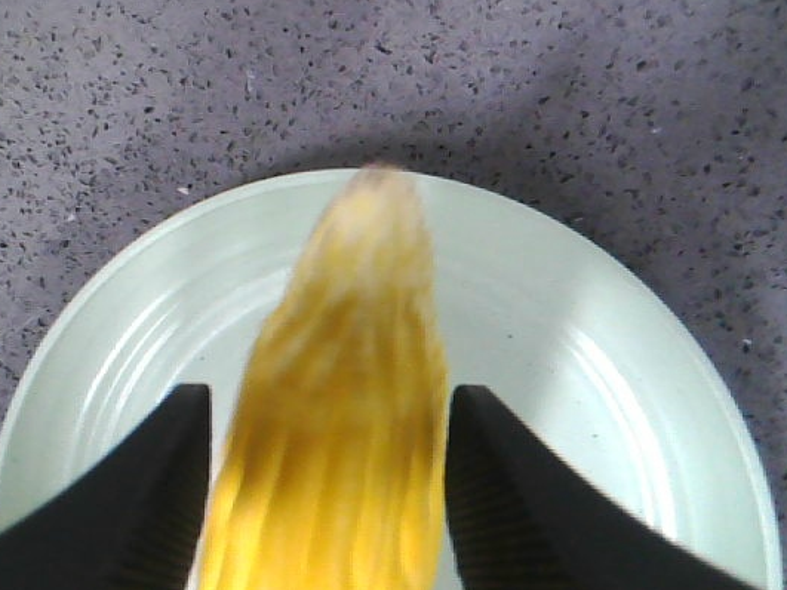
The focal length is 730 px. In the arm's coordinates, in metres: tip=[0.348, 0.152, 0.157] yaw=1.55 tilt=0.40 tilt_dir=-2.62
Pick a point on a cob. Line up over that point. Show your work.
Cob: at (325, 519)
Spot straight below the gripper: (331, 439)
Error right in the picture ≈ 0.000 m
Error up in the picture ≈ -0.012 m
Picture right, in the arm's axes = (cos(yaw), sin(yaw)) = (cos(1.55), sin(1.55)) = (0.021, 1.000)
Picture up, in the arm's axes = (-sin(yaw), cos(yaw)) = (-1.000, 0.021)
Move = error right × picture right + error up × picture up = 0.000 × (0.021, 1.000) + (-0.012) × (-1.000, 0.021) = (0.012, 0.000) m
Goal = tip + move = (0.348, 0.152) + (0.012, 0.000) = (0.360, 0.152) m
Distance to move = √(0.012² + 0.000²) = 0.012 m
Lined up already (within 0.02 m)? 0.012 < 0.02, so yes
